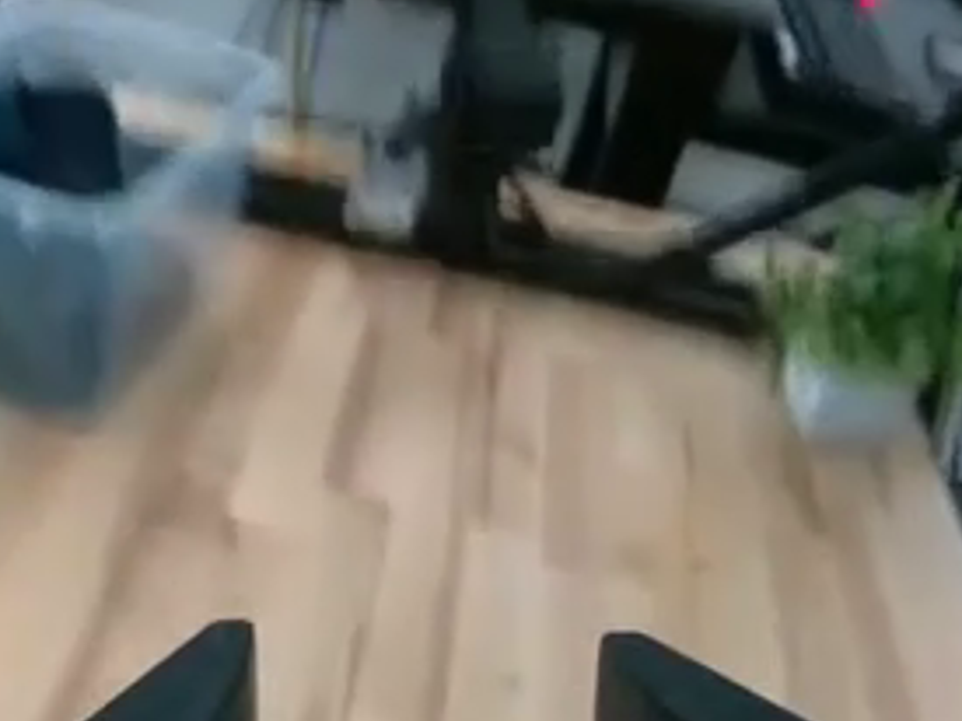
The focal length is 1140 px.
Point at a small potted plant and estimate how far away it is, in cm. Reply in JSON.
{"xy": [883, 327], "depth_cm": 67.6}
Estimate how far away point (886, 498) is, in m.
0.669
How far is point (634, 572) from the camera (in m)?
0.594
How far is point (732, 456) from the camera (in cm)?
67.6
